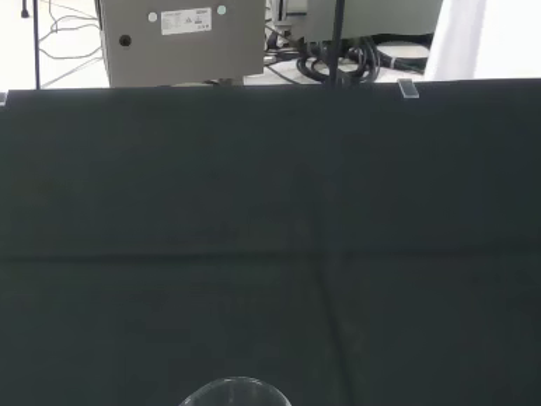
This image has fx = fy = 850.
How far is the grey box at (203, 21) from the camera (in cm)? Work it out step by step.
True span ≈ 43.4 cm
Edge pixels: (101, 21), (262, 21)
Span in pixels = 262 - 101 = 161 px
Distance = focal length × true span / span in pixels = 850 × 43.4 / 161 = 229.1 cm
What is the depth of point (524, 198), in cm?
88.1
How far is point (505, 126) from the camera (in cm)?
99.2
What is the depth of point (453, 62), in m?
2.025
